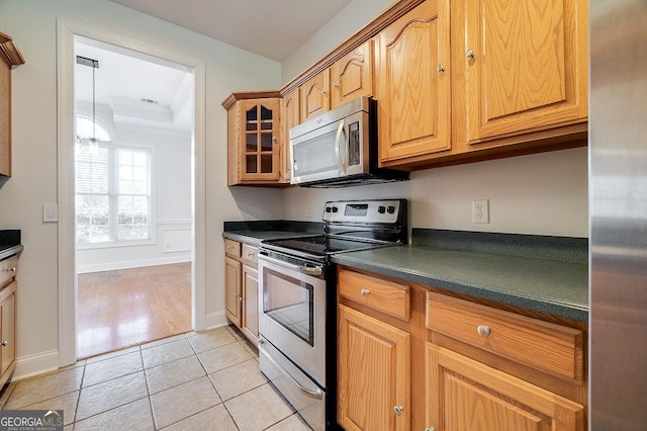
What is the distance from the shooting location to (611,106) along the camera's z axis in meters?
0.49

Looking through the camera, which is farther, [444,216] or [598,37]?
[444,216]

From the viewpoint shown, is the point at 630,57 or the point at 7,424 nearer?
the point at 630,57

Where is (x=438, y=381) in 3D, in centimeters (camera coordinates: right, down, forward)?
(38, 55, 93)

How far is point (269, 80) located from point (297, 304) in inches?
97.4

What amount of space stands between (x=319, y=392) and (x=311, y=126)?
1532 millimetres

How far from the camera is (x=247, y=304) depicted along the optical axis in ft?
7.23

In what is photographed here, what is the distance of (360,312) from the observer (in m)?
1.22

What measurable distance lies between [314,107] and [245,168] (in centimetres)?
90

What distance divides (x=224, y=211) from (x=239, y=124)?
0.82 m

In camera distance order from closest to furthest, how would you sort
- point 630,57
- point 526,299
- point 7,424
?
point 630,57
point 526,299
point 7,424

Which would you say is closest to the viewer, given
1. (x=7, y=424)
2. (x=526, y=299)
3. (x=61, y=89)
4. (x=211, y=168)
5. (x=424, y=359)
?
(x=526, y=299)

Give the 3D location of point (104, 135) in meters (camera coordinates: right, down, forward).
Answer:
(-3.79, -1.39, 4.85)

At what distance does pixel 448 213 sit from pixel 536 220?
398mm

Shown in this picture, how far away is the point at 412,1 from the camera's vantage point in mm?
1305

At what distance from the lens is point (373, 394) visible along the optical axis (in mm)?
1141

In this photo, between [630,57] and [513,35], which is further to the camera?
[513,35]

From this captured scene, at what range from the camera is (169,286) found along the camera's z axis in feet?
12.8

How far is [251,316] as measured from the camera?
2135 millimetres

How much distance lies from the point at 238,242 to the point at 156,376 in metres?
1.05

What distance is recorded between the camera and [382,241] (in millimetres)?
1728

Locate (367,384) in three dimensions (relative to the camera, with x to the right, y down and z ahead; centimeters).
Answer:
(18, 71, 117)

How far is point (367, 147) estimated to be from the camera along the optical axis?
1515 millimetres
